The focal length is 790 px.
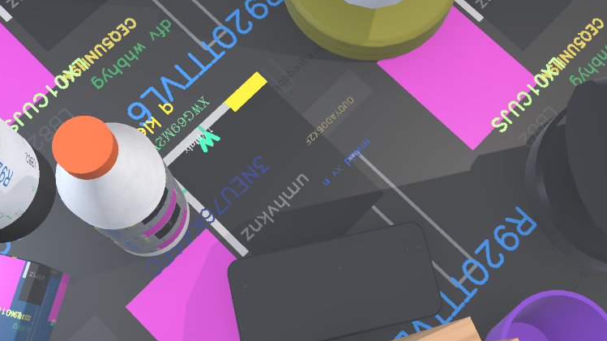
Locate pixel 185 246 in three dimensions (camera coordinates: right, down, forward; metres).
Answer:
(-0.085, 0.055, 0.571)

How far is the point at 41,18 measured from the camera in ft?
2.011

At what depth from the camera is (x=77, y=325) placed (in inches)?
21.91

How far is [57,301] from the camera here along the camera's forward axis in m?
0.551

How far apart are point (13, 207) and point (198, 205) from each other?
0.418ft

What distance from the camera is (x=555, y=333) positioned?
53.8 centimetres

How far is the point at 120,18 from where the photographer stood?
0.614 m

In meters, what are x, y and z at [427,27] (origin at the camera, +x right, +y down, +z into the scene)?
(0.092, -0.106, 0.580)

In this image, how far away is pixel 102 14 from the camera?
615 mm

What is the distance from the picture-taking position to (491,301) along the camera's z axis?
564 mm

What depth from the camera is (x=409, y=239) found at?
0.566m

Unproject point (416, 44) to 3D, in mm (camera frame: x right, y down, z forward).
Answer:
(86, -96, 598)

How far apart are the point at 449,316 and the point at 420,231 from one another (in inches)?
2.50

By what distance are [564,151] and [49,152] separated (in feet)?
1.225

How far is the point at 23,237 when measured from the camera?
57.1 centimetres

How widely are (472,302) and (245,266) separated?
0.165 metres

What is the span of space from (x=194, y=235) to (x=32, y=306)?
0.400 feet
